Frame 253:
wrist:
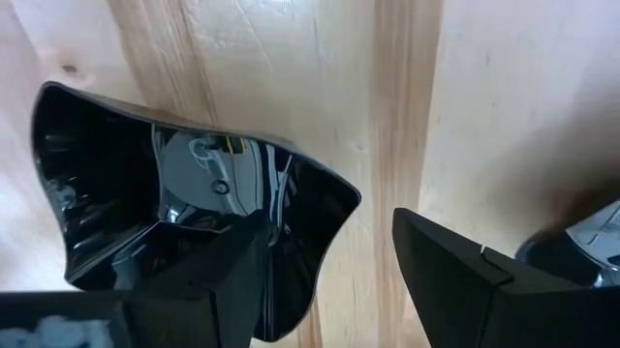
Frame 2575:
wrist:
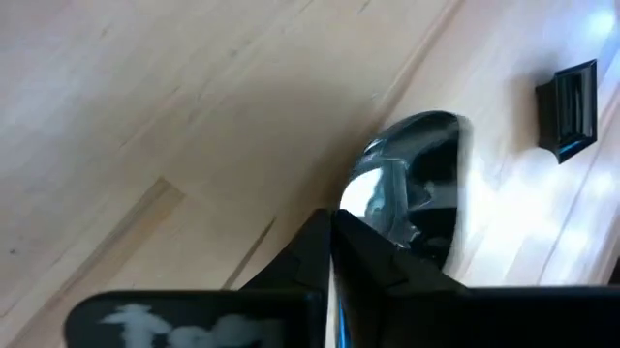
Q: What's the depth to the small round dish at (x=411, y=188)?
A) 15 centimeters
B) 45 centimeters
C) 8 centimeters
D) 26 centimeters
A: A) 15 centimeters
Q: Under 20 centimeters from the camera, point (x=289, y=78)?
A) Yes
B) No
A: A) Yes
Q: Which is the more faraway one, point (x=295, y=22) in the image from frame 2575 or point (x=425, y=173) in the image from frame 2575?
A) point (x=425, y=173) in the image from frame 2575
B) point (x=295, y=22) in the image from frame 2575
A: A) point (x=425, y=173) in the image from frame 2575
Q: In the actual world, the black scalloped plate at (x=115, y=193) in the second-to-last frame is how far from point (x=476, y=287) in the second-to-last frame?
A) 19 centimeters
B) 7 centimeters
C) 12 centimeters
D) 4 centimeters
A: C) 12 centimeters
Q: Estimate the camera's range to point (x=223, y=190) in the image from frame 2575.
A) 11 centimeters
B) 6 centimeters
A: A) 11 centimeters
